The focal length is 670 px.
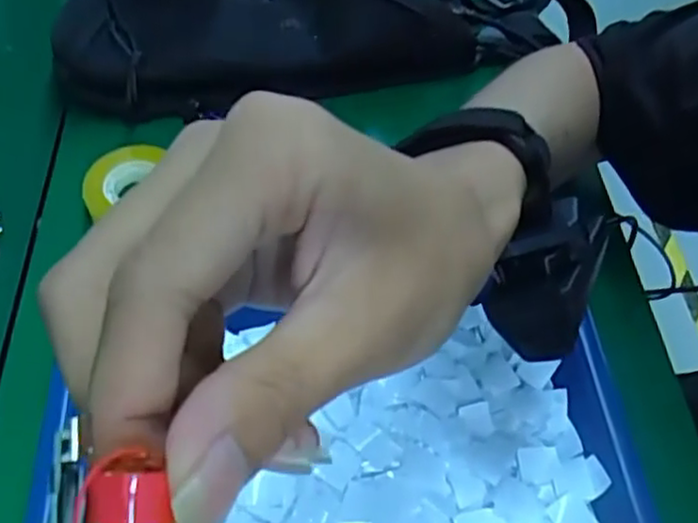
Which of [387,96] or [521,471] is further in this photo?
[387,96]

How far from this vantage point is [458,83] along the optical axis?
488 mm

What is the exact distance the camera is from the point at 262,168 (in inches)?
5.17

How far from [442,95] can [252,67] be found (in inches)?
5.65

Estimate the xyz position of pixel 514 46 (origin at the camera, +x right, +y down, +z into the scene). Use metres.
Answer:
(0.120, -0.157, 0.487)

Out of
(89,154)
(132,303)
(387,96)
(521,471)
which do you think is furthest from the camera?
(387,96)

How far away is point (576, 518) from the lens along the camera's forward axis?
0.960 feet

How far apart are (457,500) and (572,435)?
0.064m

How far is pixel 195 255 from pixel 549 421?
9.35 inches

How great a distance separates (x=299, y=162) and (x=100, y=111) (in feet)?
1.098

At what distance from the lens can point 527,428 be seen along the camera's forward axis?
12.44 inches

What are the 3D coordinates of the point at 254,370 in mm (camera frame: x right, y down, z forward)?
(-18, 20, 127)

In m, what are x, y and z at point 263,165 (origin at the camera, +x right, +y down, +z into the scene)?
(-0.017, -0.019, 0.132)

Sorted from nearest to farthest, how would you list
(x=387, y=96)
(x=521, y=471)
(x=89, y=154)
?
(x=521, y=471), (x=89, y=154), (x=387, y=96)

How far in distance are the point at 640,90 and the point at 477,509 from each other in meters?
0.204

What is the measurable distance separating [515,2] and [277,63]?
0.692ft

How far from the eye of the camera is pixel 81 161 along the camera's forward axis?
0.430 metres

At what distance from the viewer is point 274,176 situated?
0.132 metres

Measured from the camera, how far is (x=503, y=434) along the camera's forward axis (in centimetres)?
31.6

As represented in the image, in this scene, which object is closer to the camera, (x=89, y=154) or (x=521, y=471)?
(x=521, y=471)

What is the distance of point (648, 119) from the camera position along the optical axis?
30.9 cm

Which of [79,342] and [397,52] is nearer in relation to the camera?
[79,342]

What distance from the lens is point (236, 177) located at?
131 mm
